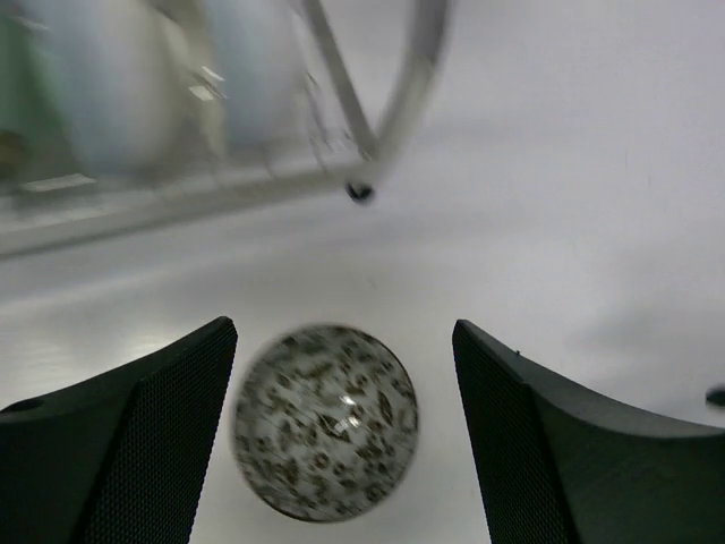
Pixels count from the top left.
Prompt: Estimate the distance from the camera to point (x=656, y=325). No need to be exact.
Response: It's roughly 43 cm from the lens.

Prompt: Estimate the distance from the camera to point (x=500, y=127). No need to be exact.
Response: It's roughly 44 cm from the lens.

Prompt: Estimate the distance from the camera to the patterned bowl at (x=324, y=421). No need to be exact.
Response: It's roughly 31 cm from the lens.

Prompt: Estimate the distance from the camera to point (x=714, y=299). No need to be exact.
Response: It's roughly 45 cm from the lens.

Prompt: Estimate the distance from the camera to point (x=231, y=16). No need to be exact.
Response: It's roughly 23 cm from the lens.

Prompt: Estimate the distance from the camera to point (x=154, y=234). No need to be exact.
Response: It's roughly 33 cm from the lens.

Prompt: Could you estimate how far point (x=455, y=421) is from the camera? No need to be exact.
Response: 35 cm, roughly.

